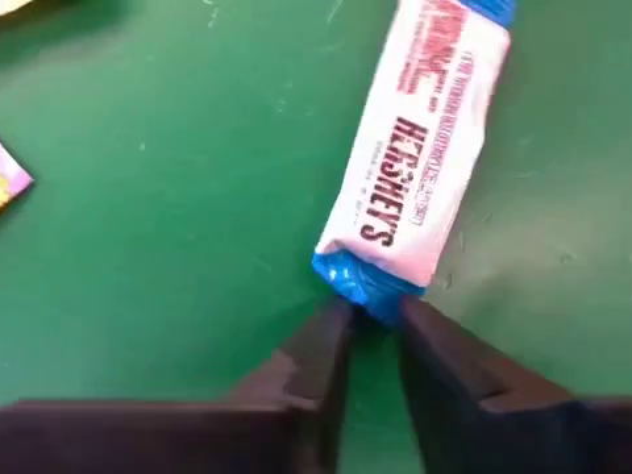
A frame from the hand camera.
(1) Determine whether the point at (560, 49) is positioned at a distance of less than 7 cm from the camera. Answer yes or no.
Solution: No.
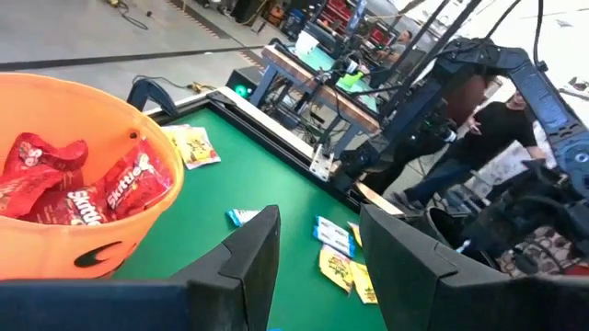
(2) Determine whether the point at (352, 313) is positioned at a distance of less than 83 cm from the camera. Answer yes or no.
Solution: Yes.
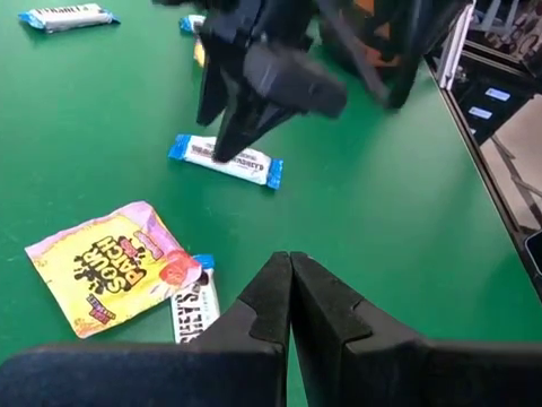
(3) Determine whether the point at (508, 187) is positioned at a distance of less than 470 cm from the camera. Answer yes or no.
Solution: Yes.
